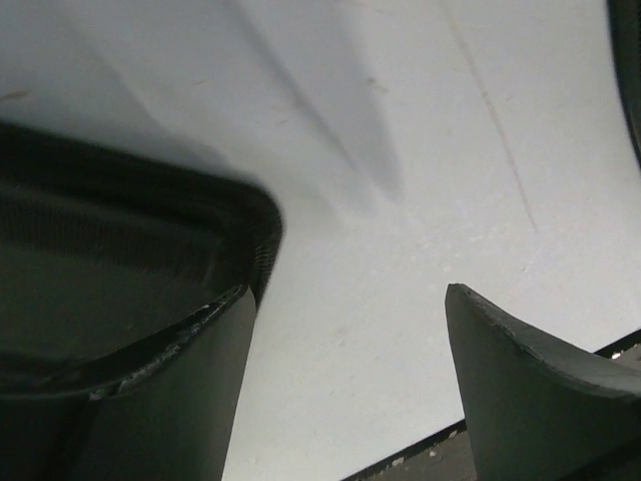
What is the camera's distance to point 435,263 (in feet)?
0.59

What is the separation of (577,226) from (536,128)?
0.05m

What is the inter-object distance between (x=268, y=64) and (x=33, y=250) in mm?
101

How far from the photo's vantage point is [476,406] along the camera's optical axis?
4.40 inches

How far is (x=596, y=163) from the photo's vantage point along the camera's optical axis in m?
0.16

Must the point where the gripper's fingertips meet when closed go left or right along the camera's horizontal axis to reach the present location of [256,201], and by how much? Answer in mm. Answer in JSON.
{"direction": "left", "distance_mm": 32}

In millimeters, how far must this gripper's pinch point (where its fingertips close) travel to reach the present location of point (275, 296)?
43

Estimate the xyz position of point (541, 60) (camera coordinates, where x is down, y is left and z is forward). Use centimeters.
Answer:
(-6.1, -7.5, 14.0)

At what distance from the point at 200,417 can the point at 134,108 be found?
0.315 ft

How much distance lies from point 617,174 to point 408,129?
0.300ft

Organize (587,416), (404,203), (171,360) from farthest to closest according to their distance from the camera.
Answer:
(404,203), (171,360), (587,416)

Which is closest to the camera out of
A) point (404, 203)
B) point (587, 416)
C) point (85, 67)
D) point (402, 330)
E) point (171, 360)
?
point (587, 416)

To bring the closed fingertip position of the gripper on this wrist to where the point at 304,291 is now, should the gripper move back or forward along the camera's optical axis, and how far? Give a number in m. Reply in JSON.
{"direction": "forward", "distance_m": 0.033}

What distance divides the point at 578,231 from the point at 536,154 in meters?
0.05

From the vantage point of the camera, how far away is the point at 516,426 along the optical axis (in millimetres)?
84

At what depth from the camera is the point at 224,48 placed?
133 mm

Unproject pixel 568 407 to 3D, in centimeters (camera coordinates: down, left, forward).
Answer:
(2.5, -3.8, 6.3)

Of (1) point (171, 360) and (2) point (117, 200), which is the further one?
(2) point (117, 200)

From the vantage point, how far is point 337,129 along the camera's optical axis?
0.15 meters

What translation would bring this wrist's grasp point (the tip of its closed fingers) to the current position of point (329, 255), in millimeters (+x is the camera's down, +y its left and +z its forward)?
(-13, 6, 25)

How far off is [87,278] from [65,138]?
0.162 feet

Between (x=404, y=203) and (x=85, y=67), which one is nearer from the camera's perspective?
(x=85, y=67)

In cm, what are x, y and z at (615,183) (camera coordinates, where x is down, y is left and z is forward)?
(-2.3, -12.1, 16.7)

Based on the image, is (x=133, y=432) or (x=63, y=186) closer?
(x=133, y=432)

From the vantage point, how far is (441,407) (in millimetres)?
230

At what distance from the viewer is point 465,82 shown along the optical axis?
14.2 centimetres

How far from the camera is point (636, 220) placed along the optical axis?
0.18 metres
